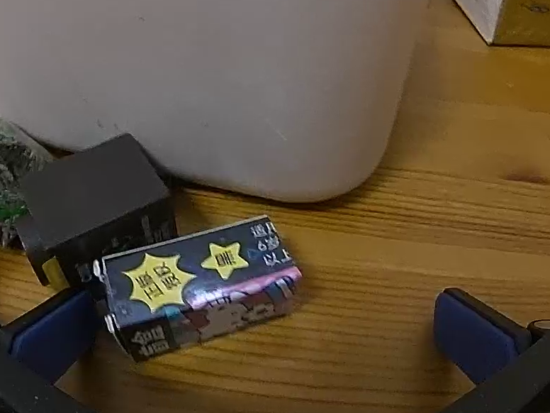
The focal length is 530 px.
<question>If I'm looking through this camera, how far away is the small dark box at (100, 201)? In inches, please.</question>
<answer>5.6 in</answer>
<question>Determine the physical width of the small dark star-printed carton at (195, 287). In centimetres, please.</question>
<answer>2.9 cm</answer>
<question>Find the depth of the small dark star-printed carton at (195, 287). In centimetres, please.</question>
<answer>13.3 cm</answer>
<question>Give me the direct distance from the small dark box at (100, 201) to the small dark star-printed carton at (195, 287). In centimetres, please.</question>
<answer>3.6 cm</answer>
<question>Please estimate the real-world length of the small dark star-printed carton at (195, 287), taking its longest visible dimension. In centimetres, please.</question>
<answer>5.0 cm</answer>
